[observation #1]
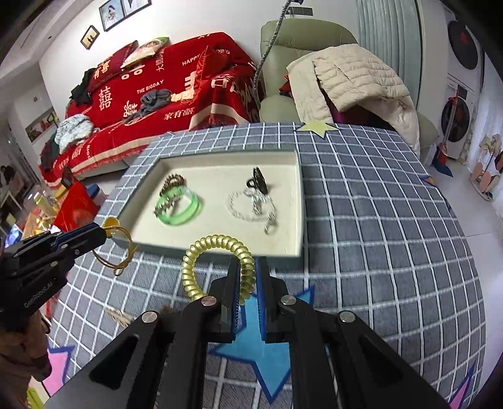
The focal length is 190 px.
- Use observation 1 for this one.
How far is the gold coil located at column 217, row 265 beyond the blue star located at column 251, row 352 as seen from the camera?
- 7.6 cm
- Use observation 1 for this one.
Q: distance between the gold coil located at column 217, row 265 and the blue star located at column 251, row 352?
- 11.8 cm
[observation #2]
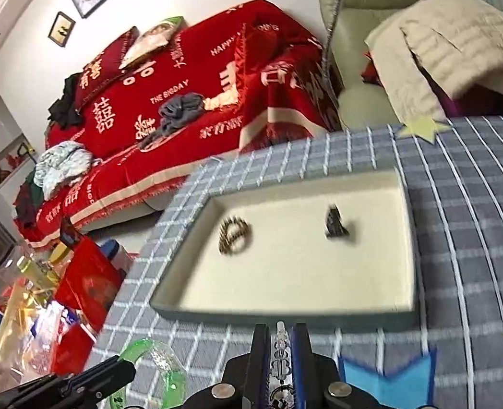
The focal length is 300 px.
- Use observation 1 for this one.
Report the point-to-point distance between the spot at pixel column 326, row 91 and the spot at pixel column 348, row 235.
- 59.4 cm
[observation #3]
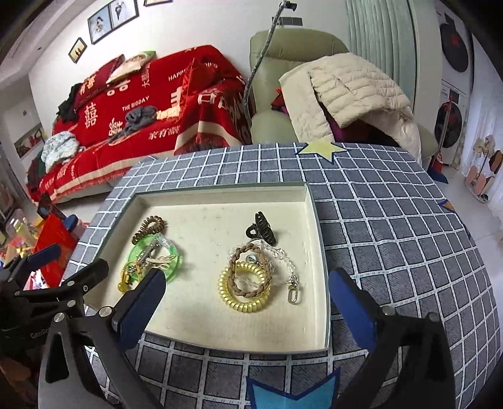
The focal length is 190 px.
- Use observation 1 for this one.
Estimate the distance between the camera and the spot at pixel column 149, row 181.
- 35.9 cm
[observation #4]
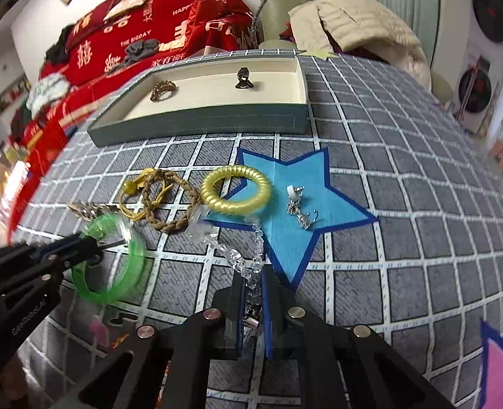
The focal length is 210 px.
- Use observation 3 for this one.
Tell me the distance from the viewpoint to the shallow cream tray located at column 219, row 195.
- 29.2 cm
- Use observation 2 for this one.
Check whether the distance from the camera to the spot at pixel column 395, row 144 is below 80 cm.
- yes
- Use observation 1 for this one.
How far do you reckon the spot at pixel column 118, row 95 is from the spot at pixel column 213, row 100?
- 137.4 cm
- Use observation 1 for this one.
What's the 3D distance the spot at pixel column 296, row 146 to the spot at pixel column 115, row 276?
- 42.9 cm
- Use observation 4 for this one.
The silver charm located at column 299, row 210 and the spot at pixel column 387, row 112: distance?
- 23.0 cm
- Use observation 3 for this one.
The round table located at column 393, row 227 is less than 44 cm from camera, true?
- yes
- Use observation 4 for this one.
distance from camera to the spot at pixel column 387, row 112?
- 24.1 cm
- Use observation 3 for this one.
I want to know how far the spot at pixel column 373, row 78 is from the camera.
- 46.0 cm
